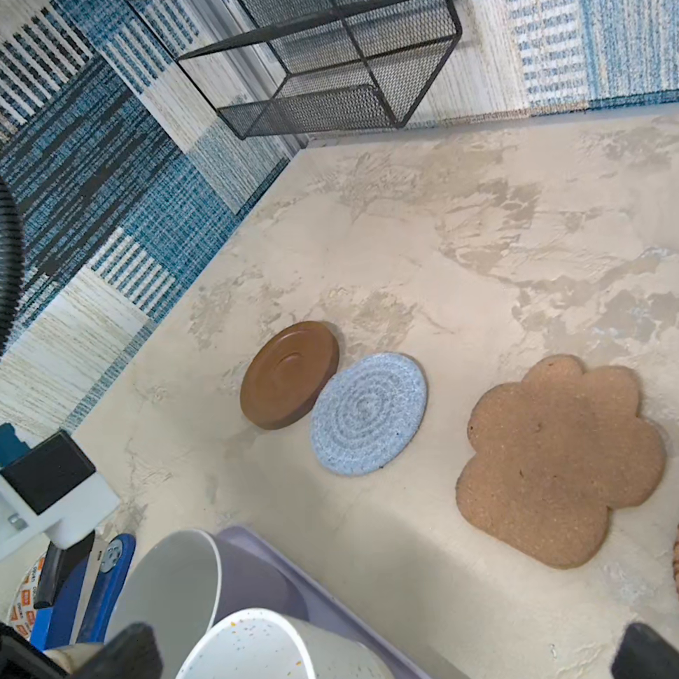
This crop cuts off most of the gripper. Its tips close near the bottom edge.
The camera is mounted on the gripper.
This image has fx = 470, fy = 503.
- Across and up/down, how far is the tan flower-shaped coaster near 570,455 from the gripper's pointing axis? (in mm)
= right: 111, down: 72
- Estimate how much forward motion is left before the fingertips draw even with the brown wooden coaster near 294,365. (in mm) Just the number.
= 353
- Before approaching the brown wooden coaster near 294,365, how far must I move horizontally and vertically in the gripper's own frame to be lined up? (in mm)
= left: 84, down: 99
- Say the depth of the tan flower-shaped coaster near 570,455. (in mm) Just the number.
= 279
